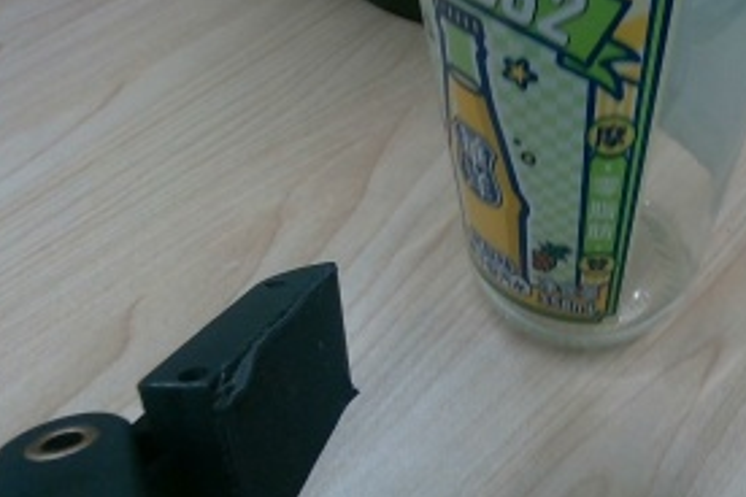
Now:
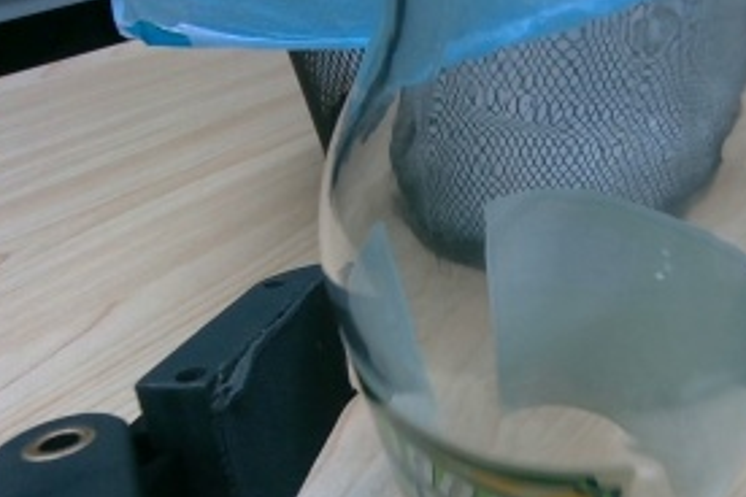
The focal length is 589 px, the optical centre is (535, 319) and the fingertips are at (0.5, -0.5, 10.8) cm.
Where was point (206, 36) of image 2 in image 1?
out of view
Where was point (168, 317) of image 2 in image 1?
[181, 92]
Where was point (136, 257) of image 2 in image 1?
[135, 40]
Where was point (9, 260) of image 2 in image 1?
[4, 50]
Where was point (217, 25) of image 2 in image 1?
out of view
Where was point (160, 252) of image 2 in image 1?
[158, 35]
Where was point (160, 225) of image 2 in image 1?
[153, 11]
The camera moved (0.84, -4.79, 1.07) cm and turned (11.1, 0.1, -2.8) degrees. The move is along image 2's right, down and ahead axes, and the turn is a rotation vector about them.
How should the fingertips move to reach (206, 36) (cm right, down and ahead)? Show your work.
In image 1: out of view, so can't triangulate
Estimated depth ≈ 12.5 cm
Right of the camera ≈ -7.1 cm
Down from the camera ≈ -6.1 cm
From the fingertips = (right, down, depth) - fingertips = (-7.1, -6.1, 12.5) - (0.5, -0.5, 10.8) = (-7.6, -5.6, 1.7) cm
Would closing now pinch that exact spot? no
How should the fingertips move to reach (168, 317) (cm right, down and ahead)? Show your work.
In image 1: (181, 92)
Lens distortion: small
Corrected for the turn = (181, 92) rotated by (-11.1, -0.1, 2.8) degrees = (207, 199)
Disparity in y = 199 - 317 = -118 px
Pixels from centre = 199 - 319 = -120 px
Depth = (focal length * move down - pixels from centre * move ahead) / disparity = (589 * (-4.79) - (-120) * 1.07) / (-118) = (-2821.31 - (-128.4)) / (-118) = -2692.91 / (-118) = 22.8 cm
Right of the camera = (x - centre x) * depth / focal length = (168 - 535) * 22.8 / 589 = -14.2 cm
Down from the camera = (y - centre y) * depth / focal length = (317 - 319) * 22.8 / 589 = -0.1 cm
From the fingertips = (right, down, depth) - fingertips = (-14.2, -0.1, 22.8) - (0.5, -0.5, 10.8) = (-14.7, 0.4, 12.0) cm
Would closing now pinch that exact spot? no
